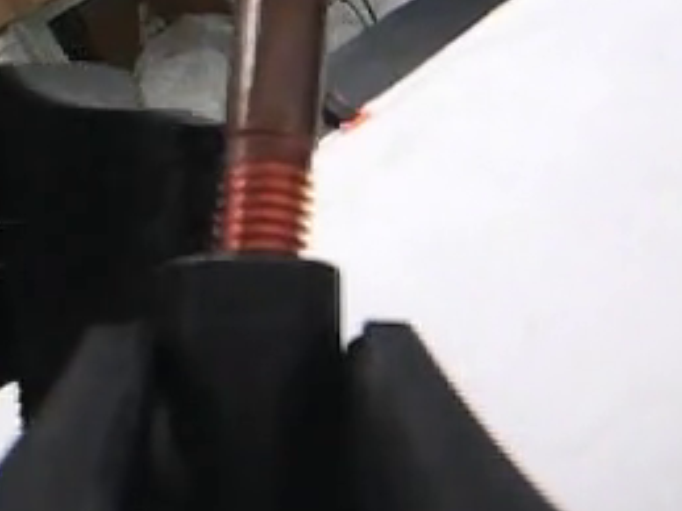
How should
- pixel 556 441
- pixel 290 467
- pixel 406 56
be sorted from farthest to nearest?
pixel 406 56
pixel 556 441
pixel 290 467

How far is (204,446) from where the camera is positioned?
0.357ft

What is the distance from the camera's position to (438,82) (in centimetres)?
76.5

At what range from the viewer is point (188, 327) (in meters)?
0.110

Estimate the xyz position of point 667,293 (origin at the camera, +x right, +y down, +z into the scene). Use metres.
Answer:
(0.117, 0.013, 0.479)

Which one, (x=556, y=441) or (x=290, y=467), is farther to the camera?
(x=556, y=441)

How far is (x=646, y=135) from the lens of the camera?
0.586m

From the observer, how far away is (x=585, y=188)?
1.879 feet

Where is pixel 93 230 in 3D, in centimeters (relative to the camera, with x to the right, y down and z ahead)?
(-3.5, -0.3, 18.3)

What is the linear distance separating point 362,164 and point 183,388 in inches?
23.75

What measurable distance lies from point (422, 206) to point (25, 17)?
114.4 cm

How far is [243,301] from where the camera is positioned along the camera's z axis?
110 mm

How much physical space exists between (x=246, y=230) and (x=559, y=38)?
0.648 metres

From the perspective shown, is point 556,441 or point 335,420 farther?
point 556,441

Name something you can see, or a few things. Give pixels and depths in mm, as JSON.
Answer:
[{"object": "black sleeve", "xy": [246, 499], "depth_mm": 108}]

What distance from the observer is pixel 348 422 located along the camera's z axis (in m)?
0.116

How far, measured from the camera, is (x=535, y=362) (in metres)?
0.481

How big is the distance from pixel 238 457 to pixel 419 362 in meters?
0.019
